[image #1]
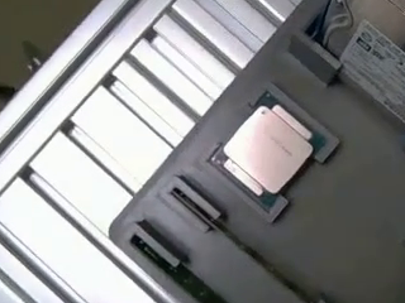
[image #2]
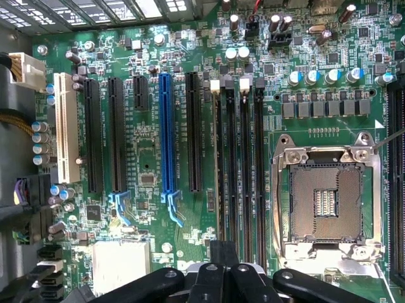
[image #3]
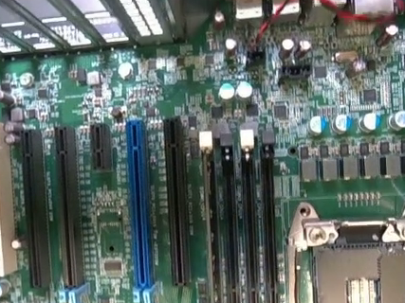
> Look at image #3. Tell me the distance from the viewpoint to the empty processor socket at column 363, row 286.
around 19.5 centimetres
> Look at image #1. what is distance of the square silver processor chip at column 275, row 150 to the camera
around 29.3 centimetres
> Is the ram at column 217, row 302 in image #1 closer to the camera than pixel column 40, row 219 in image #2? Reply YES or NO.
NO
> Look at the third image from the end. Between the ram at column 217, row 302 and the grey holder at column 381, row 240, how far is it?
around 10.6 centimetres
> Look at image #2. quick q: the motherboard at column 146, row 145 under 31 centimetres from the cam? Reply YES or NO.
YES
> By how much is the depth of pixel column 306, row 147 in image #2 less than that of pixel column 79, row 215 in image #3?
2.8 centimetres
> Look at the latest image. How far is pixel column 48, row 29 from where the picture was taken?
around 18.6 centimetres
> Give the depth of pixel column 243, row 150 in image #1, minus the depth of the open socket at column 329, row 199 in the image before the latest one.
11.2 centimetres
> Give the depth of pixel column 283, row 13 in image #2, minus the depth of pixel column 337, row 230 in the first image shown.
-11.3 centimetres
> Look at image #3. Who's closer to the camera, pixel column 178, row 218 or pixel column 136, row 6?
pixel column 136, row 6
